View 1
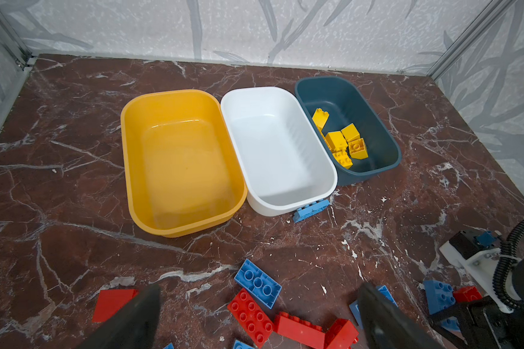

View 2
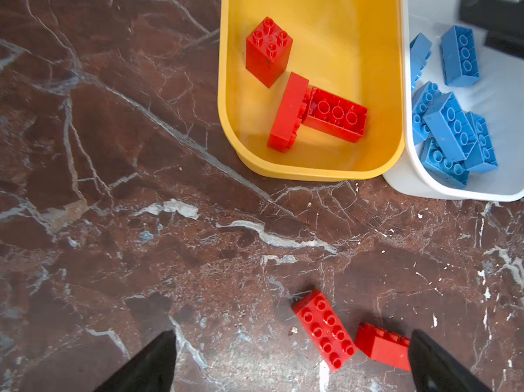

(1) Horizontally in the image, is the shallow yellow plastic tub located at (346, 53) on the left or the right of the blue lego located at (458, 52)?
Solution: left
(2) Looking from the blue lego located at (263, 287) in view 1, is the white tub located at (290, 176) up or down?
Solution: up
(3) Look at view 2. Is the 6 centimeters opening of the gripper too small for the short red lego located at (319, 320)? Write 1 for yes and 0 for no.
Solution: 0
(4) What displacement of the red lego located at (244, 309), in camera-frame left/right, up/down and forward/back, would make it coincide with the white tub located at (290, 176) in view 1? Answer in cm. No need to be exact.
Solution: 8 centimeters to the right / 17 centimeters up / 13 centimeters forward
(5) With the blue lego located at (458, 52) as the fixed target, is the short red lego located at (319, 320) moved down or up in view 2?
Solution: up
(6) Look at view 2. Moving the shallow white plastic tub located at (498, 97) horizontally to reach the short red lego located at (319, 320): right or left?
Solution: left
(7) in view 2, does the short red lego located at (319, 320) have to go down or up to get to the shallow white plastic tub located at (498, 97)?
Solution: up
